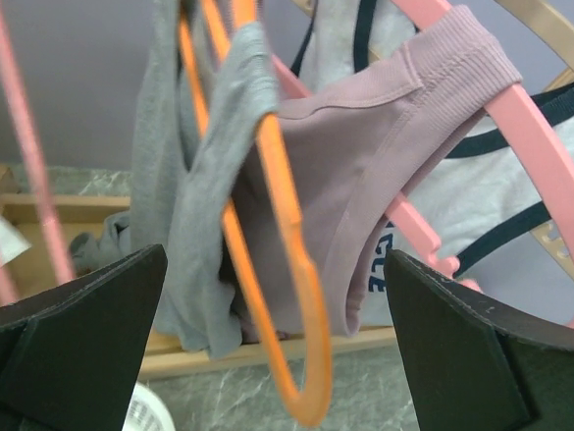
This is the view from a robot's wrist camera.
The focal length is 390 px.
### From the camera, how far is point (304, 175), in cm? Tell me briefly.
Approximately 25 cm.

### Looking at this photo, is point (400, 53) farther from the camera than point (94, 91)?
nope

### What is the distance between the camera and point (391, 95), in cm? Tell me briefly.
Depth: 19 cm.

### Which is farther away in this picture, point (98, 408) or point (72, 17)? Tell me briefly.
Point (72, 17) is more distant.

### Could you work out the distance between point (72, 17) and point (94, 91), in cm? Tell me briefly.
I'd say 10 cm.

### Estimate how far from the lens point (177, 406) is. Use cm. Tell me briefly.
Its depth is about 47 cm.

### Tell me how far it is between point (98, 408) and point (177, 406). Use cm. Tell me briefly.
~42 cm

